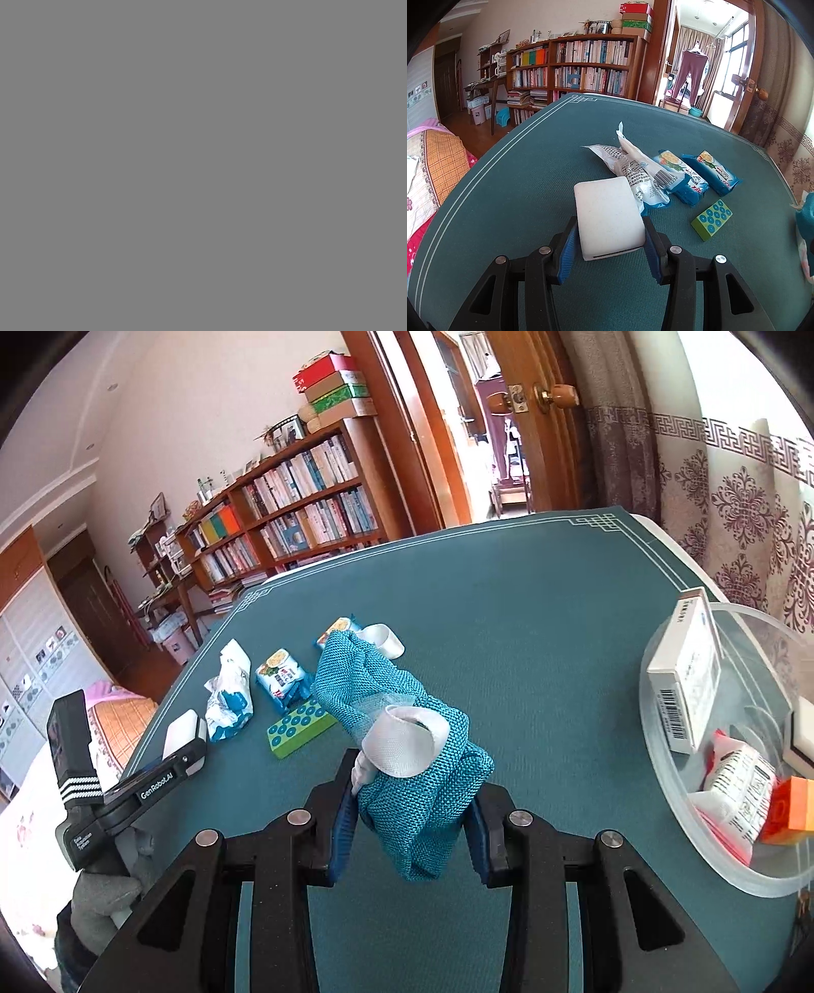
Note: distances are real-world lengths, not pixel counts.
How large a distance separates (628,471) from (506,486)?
8.039 ft

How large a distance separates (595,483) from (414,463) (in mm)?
772

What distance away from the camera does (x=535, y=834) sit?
67mm

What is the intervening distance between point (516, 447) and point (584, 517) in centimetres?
242.4

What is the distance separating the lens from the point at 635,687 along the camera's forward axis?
184 millimetres

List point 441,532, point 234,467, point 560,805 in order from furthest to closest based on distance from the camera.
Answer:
point 234,467
point 441,532
point 560,805

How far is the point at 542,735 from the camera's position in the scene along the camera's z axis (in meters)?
0.19

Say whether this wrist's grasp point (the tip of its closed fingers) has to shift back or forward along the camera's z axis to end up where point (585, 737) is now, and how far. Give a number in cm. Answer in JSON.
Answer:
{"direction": "forward", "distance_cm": 4.6}

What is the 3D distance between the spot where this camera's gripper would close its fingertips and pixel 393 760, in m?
0.05

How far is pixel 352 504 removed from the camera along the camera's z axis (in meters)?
1.20

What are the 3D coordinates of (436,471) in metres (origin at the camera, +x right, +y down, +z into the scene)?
(0.138, -0.956, 1.238)

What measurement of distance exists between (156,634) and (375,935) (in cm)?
332.4

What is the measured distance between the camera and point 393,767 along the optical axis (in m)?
0.08

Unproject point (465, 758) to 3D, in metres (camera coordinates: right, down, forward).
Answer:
(0.017, 0.025, 0.091)

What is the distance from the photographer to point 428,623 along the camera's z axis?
0.31 meters

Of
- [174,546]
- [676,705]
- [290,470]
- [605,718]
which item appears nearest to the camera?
[676,705]

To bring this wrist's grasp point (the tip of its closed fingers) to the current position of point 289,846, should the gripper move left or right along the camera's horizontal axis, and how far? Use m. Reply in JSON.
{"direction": "left", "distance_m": 0.030}

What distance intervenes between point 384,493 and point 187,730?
1214 millimetres

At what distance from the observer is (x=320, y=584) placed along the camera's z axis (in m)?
0.49

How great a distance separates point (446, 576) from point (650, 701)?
0.935 feet

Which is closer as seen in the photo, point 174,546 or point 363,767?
point 363,767

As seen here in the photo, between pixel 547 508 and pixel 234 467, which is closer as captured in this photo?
pixel 547 508

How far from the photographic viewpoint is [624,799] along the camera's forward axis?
0.452ft

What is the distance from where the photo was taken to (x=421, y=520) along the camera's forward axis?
1302 millimetres

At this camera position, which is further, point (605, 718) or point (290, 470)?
point (290, 470)

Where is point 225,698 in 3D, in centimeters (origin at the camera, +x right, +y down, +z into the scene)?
(-16.9, 2.1, 25.5)

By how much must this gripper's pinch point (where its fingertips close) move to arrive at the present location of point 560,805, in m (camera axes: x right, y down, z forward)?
(0.086, 0.037, 0.023)
